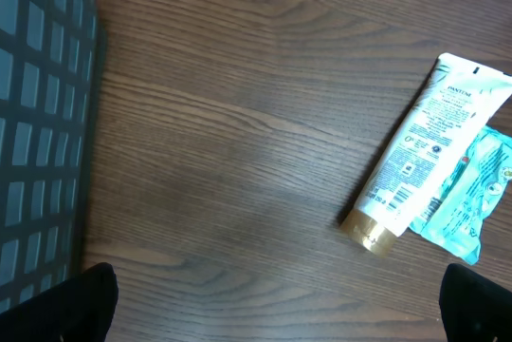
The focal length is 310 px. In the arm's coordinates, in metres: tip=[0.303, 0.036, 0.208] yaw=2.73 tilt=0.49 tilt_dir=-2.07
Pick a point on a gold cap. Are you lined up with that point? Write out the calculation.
Gold cap: pixel (371, 232)
Going straight down, the gripper lands at: (261, 212)
Offset right in the image ≈ 0.096 m
Offset up in the image ≈ -0.013 m
Image right, in the arm's axes = (cos(yaw), sin(yaw)) = (cos(2.73), sin(2.73)) = (-0.916, 0.400)
Image up, in the arm's axes = (-sin(yaw), cos(yaw)) = (-0.400, -0.916)
Move = offset right · image right + offset up · image up = 0.096 · (-0.916, 0.400) + (-0.013) · (-0.400, -0.916) = (-0.083, 0.050) m
New position = tip + move = (0.303, 0.036) + (-0.083, 0.050) = (0.220, 0.086) m
Length of the move = √((-0.083)² + 0.050²) = 0.097 m
Lined up (within 0.02 m)? 0.097 ≥ 0.02, so no
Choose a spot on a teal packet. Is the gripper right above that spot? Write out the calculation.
Teal packet: pixel (476, 195)
Going straight down, the gripper lands at: (261, 212)
Offset right in the image ≈ 0.198 m
Offset up in the image ≈ 0.021 m
Image right, in the arm's axes = (cos(yaw), sin(yaw)) = (cos(2.73), sin(2.73)) = (-0.916, 0.400)
Image up, in the arm's axes = (-sin(yaw), cos(yaw)) = (-0.400, -0.916)
Move = offset right · image right + offset up · image up = 0.198 · (-0.916, 0.400) + 0.021 · (-0.400, -0.916) = (-0.190, 0.060) m
New position = tip + move = (0.303, 0.036) + (-0.190, 0.060) = (0.113, 0.096) m
Length of the move = √((-0.190)² + 0.060²) = 0.199 m
Lined up (within 0.02 m)? 0.199 ≥ 0.02, so no
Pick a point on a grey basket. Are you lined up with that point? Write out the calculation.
Grey basket: pixel (26, 142)
Going straight down, the gripper lands at: (261, 212)
Offset right in the image ≈ -0.150 m
Offset up in the image ≈ 0.053 m
Image right, in the arm's axes = (cos(yaw), sin(yaw)) = (cos(2.73), sin(2.73)) = (-0.916, 0.400)
Image up, in the arm's axes = (-sin(yaw), cos(yaw)) = (-0.400, -0.916)
Move = offset right · image right + offset up · image up = -0.150 · (-0.916, 0.400) + 0.053 · (-0.400, -0.916) = (0.116, -0.109) m
New position = tip + move = (0.303, 0.036) + (0.116, -0.109) = (0.419, -0.073) m
Length of the move = √(0.116² + (-0.109)²) = 0.159 m
Lined up (within 0.02 m)? 0.159 ≥ 0.02, so no
